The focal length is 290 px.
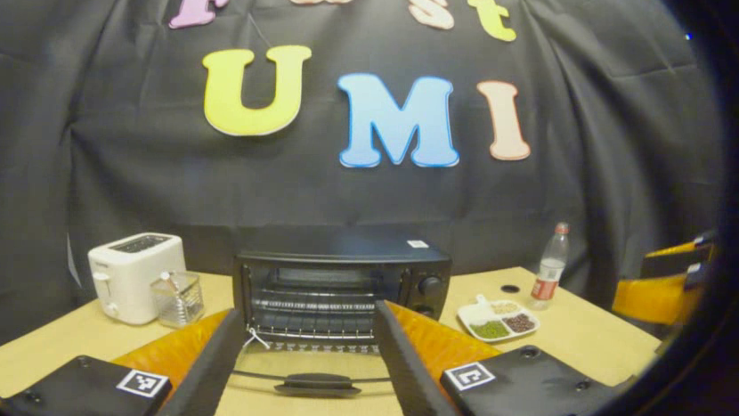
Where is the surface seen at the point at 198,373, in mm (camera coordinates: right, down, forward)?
(-54, 70, 71)

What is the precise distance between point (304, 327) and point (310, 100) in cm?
67.2

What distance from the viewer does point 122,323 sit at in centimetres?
37.2

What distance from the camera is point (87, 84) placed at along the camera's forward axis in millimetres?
536

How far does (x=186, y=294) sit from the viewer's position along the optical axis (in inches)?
17.41

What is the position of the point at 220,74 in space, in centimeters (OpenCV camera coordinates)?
(-43.5, -46.3, 68.6)

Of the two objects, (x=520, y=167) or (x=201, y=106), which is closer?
(x=201, y=106)

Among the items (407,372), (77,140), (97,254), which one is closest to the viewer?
(407,372)

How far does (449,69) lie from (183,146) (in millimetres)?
906

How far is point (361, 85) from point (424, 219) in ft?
1.611

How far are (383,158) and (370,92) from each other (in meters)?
0.231

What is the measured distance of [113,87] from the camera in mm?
580

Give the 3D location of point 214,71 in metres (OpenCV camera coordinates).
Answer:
(-0.457, -0.477, 0.681)

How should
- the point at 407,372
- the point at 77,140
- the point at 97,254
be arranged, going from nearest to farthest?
the point at 407,372 → the point at 97,254 → the point at 77,140

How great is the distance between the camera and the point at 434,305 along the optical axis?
456 mm

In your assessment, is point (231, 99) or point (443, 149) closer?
point (231, 99)

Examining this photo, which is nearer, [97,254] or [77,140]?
[97,254]

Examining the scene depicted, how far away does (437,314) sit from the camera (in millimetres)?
462

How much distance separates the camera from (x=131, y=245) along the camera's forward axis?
1.432 feet

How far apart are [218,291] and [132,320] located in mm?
265

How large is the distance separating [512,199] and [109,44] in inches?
63.53

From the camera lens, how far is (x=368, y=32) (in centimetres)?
78.3

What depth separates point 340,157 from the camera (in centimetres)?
78.9
